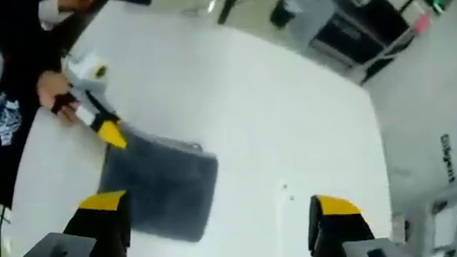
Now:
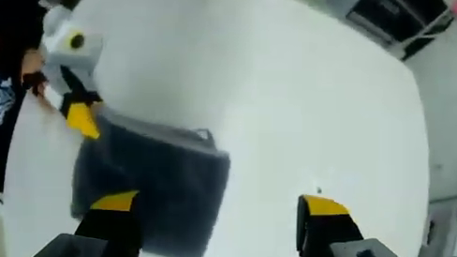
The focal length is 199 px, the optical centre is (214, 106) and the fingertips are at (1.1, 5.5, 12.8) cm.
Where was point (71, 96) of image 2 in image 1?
[101, 115]
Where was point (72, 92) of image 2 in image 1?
[100, 112]
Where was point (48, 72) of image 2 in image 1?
[76, 94]
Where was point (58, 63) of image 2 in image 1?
[84, 87]
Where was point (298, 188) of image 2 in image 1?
[274, 186]
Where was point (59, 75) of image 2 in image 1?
[86, 97]
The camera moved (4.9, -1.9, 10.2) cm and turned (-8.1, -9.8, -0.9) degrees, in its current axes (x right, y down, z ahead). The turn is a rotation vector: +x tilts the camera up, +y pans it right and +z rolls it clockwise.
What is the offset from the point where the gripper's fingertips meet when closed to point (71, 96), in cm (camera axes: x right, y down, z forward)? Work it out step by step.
Match in image 1: (101, 115)
Lens distortion: too large to triangulate
Depth by eye ≈ 19.4 cm
Right of the camera ≈ -17.2 cm
Down from the camera ≈ -1.2 cm
From the fingertips = (right, down, depth) − fingertips = (-17.2, -1.2, 19.4) − (1.1, 5.5, 12.8) = (-18.3, -6.7, 6.6) cm
Would the fingertips close on that exact spot? no
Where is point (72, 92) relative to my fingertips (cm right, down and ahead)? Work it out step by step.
Match in image 1: (100, 112)
Lens distortion: too large to triangulate
Depth by eye ≈ 20.2 cm
Right of the camera ≈ -17.8 cm
Down from the camera ≈ -1.7 cm
From the fingertips = (right, down, depth) − fingertips = (-17.8, -1.7, 20.2) − (1.1, 5.5, 12.8) = (-18.9, -7.2, 7.4) cm
Would the fingertips close on that exact spot? no
